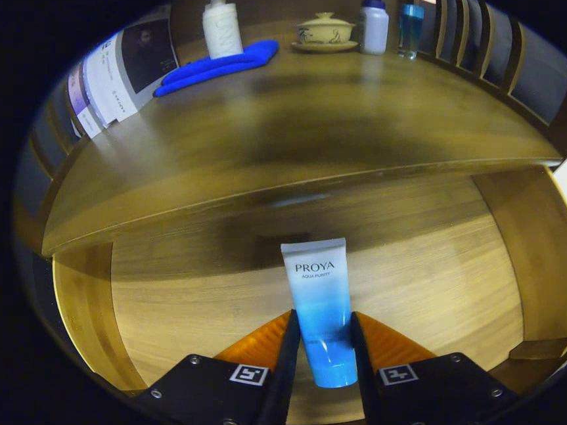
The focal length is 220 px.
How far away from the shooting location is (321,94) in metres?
0.125

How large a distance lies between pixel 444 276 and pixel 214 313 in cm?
21.8

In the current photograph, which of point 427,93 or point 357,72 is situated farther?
point 357,72

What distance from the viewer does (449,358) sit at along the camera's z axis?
4.6cm

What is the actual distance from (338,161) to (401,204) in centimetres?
14.2

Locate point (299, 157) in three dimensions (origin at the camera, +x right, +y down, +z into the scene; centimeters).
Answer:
(0.6, -2.8, 9.3)

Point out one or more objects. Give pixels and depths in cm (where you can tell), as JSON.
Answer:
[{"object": "blue cloth", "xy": [219, 66]}, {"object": "blue-and-white tube", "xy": [321, 308], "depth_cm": 11.8}, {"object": "white pump bottle", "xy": [221, 25]}, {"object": "open wooden drawer", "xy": [436, 288], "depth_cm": 14.5}, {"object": "saucer", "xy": [325, 47]}, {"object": "clear blue bottle", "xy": [410, 29]}]

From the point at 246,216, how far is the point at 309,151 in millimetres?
135

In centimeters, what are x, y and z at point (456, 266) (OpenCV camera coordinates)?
(16.2, 5.8, 14.9)

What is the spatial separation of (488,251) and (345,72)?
0.252m

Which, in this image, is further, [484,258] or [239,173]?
[484,258]

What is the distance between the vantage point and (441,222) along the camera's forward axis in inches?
6.87

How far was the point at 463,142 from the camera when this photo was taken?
0.280 feet

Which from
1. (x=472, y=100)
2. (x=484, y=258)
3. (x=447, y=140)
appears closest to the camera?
(x=447, y=140)

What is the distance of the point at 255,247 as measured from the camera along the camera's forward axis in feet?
0.647

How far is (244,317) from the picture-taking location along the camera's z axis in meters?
0.167

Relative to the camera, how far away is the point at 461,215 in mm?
172

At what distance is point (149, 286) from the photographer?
0.195 metres
